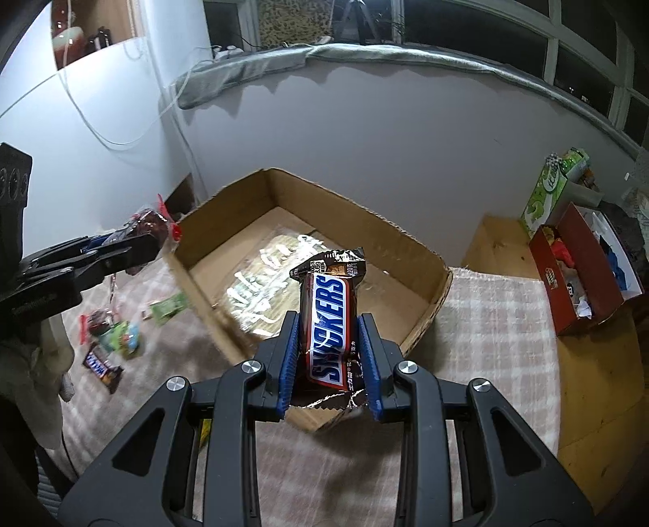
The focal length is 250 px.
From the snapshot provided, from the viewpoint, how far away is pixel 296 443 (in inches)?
6.31

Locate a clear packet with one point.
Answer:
(268, 280)

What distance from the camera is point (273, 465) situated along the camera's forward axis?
0.15 m

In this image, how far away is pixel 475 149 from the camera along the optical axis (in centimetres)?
51.1

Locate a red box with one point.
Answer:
[580,267]

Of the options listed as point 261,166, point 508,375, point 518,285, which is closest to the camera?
point 508,375

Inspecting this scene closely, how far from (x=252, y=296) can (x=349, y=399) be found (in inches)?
5.42

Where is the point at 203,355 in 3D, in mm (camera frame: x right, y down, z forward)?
(-121, 99, 214)

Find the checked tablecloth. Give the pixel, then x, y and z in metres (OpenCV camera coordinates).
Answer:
(499,324), at (0.178, 0.071, 0.204)

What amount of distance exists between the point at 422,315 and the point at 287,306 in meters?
0.12

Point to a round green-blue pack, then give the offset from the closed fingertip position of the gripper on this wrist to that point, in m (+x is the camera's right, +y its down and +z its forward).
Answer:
[126, 337], offset (-0.227, 0.055, 0.076)

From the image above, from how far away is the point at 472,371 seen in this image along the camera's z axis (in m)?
0.18

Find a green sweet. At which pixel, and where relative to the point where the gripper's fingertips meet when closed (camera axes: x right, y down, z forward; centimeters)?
(168,308), offset (-18.2, 2.4, 11.5)

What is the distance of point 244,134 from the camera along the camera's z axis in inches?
23.95

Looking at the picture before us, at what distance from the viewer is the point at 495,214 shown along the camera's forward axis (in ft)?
2.10

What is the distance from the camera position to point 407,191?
0.66m

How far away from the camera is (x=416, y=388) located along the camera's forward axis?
0.07 meters

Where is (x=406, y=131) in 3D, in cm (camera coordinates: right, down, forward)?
(19.4, -30.0, 52.5)

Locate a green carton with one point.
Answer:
(548,195)

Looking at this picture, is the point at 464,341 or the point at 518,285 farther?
the point at 518,285

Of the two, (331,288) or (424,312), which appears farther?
(424,312)

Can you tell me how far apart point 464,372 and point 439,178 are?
1.820 ft

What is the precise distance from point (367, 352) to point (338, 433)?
0.13 meters
